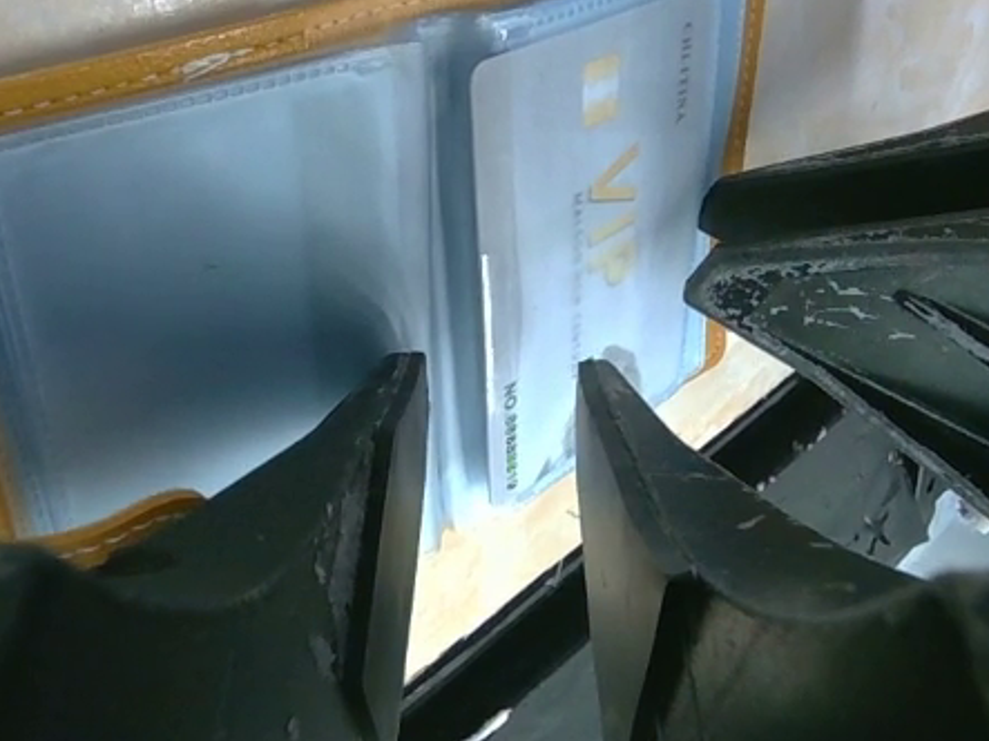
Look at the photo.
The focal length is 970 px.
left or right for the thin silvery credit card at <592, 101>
In the photo, the thin silvery credit card at <592, 101> is found to the right of the gripper.
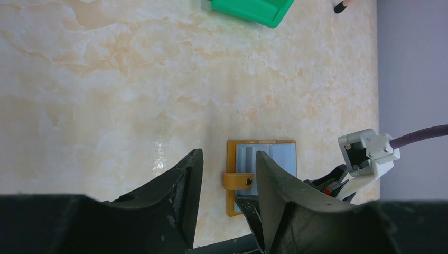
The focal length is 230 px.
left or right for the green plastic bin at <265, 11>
In the photo, the green plastic bin at <265, 11> is found to the right of the gripper.
